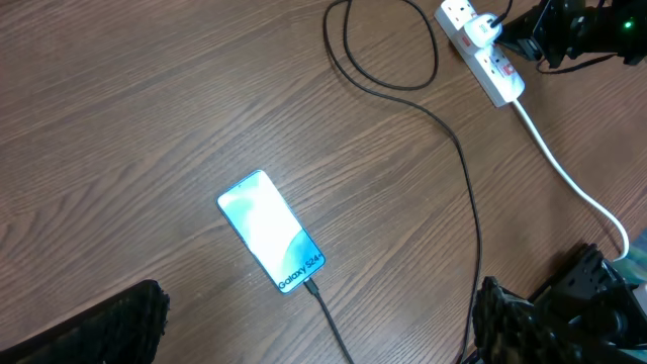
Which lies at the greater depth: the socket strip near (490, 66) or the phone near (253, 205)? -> The socket strip
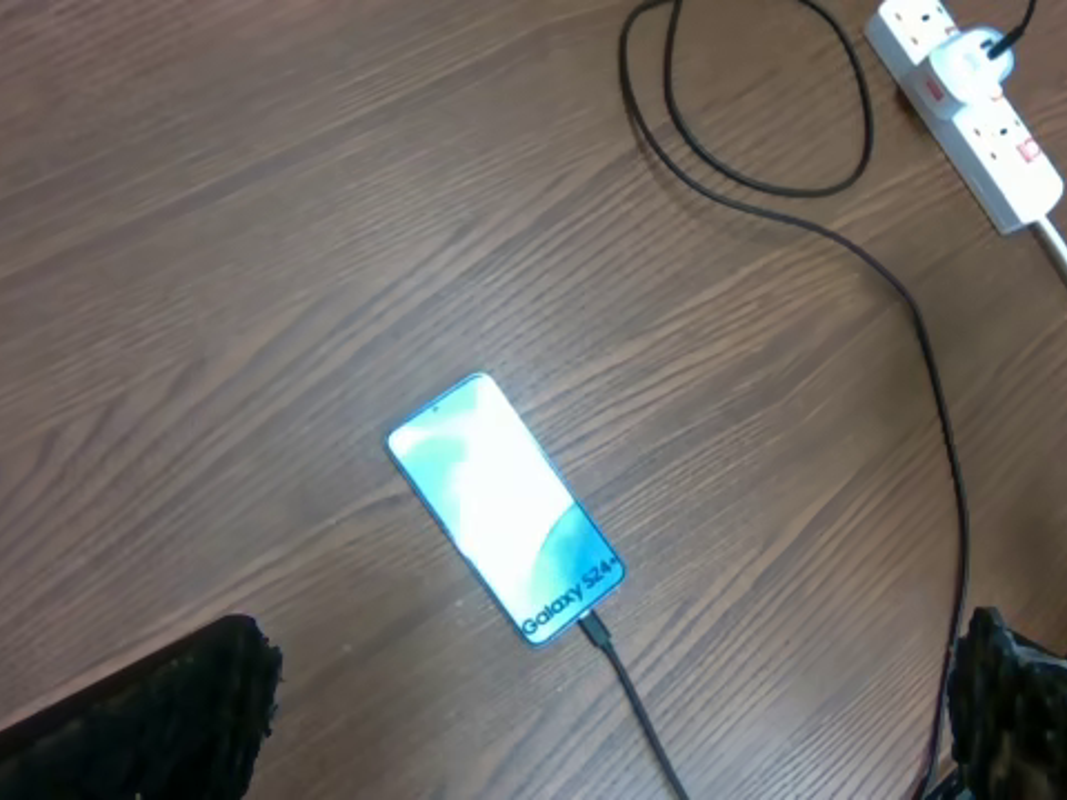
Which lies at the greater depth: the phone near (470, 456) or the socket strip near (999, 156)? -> The socket strip
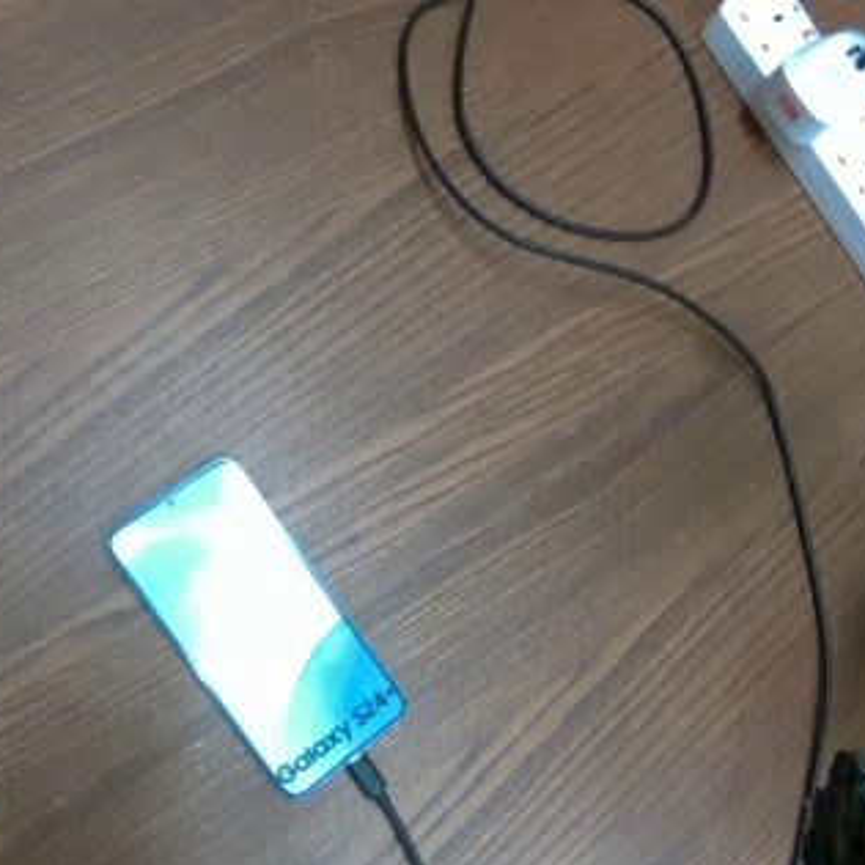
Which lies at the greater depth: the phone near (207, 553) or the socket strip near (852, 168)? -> The socket strip
